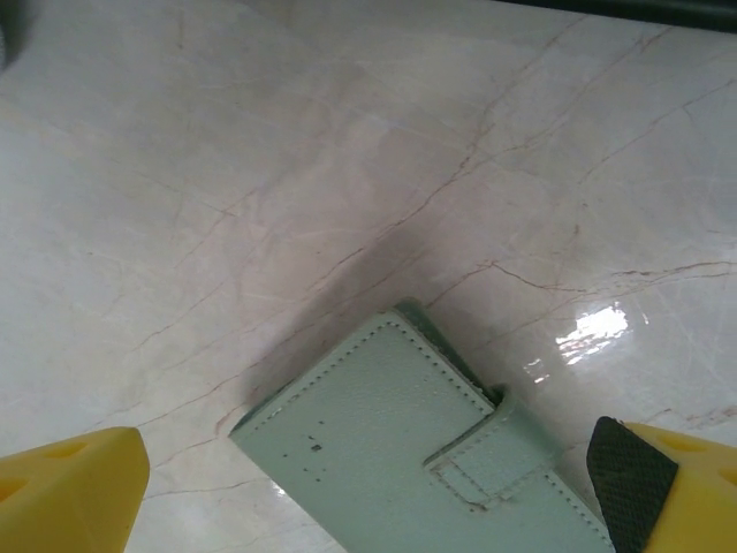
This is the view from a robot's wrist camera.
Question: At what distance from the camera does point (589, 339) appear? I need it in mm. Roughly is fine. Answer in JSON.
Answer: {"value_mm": 133}

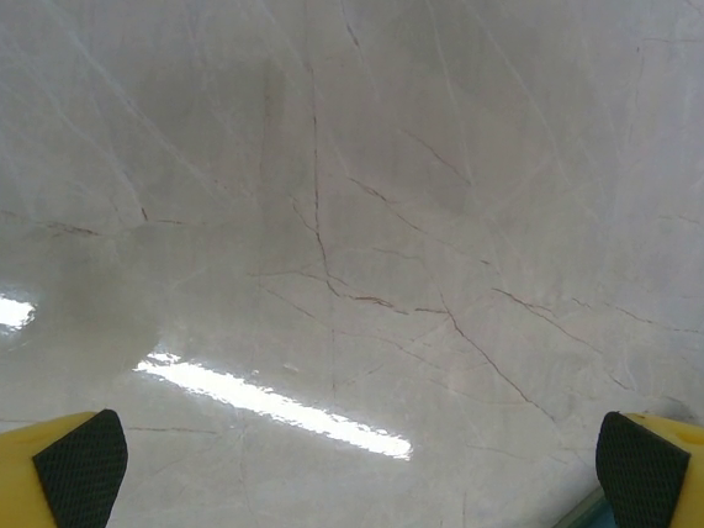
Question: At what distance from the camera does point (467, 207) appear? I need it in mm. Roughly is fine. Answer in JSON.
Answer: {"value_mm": 129}

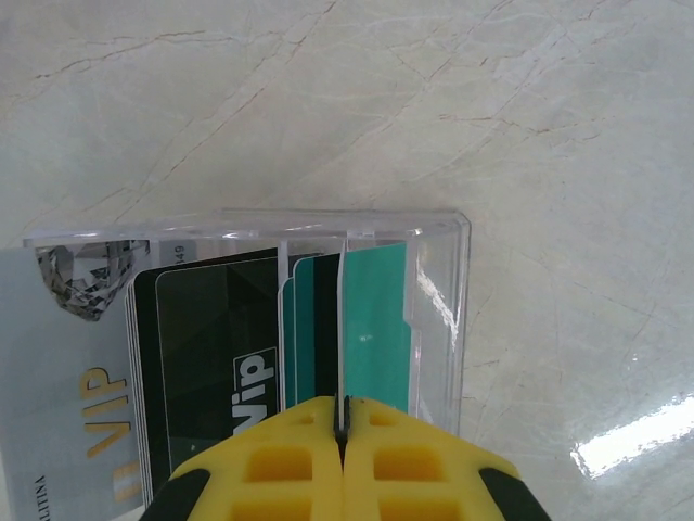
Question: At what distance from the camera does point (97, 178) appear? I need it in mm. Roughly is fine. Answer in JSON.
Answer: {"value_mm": 173}

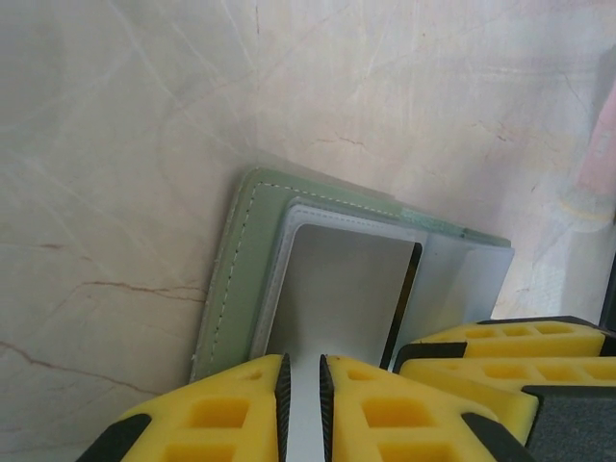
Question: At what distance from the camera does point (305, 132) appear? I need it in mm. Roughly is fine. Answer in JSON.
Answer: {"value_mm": 88}

